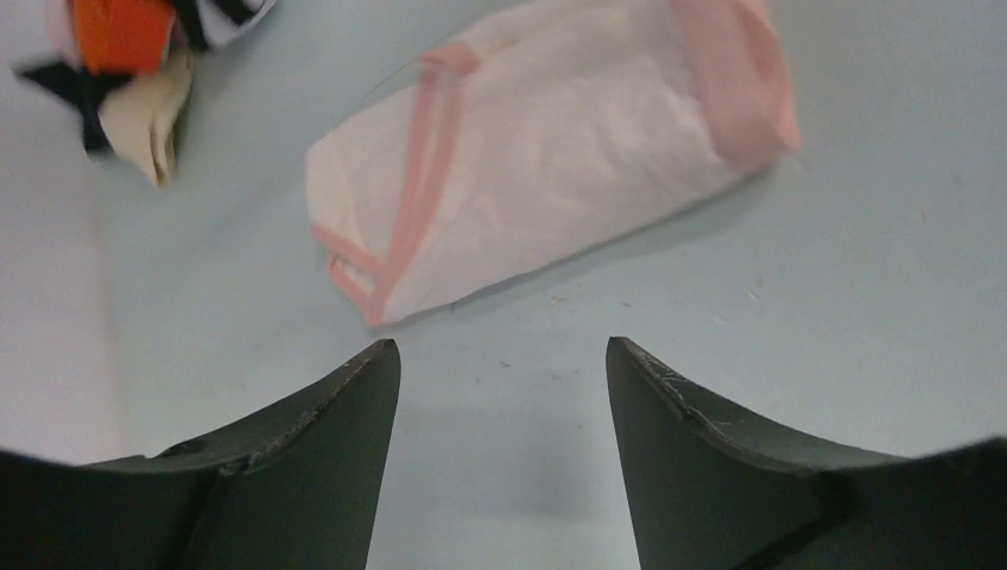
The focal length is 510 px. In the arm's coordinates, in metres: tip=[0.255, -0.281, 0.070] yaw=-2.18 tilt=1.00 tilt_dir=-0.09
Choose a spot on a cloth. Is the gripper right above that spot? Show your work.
Cloth: pixel (596, 109)
Where the gripper would land: (595, 329)
Offset right in the picture ≈ 0.002 m
Offset up in the picture ≈ 0.082 m
Picture right, in the arm's axes = (cos(yaw), sin(yaw)) = (cos(-2.18), sin(-2.18)) = (-0.572, -0.820)
Picture up, in the arm's axes = (-sin(yaw), cos(yaw)) = (0.820, -0.572)
Move = offset right × picture right + offset up × picture up = 0.002 × (-0.572, -0.820) + 0.082 × (0.820, -0.572) = (0.066, -0.049) m
New position = tip + move = (0.255, -0.281) + (0.066, -0.049) = (0.321, -0.330) m
Length of the move = √(0.066² + (-0.049)²) = 0.082 m
Lined up (within 0.02 m)? 0.082 ≥ 0.02, so no
